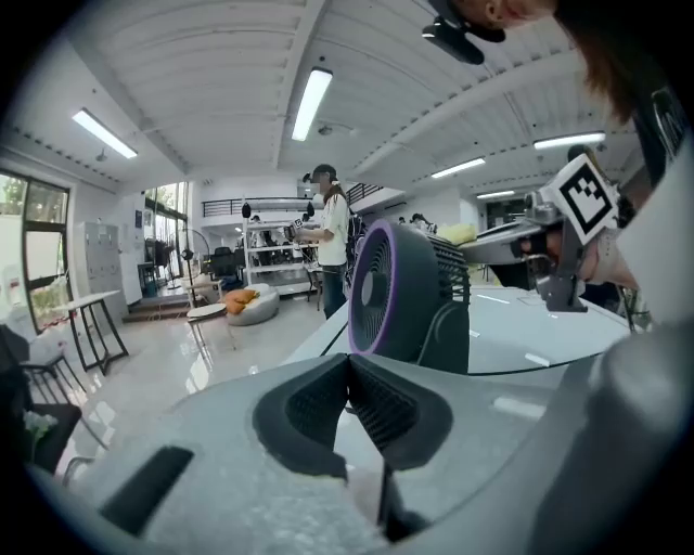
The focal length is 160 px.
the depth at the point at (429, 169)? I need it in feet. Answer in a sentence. The camera is 11.3 feet from the point at (429, 169).
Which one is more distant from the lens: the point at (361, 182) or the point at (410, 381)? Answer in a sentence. The point at (361, 182) is the more distant one.
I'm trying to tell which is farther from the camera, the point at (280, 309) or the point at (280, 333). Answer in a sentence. That's the point at (280, 309).
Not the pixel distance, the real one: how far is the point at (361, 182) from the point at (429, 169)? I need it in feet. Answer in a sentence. I get 5.8 feet.
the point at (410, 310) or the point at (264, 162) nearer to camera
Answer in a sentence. That would be the point at (410, 310).
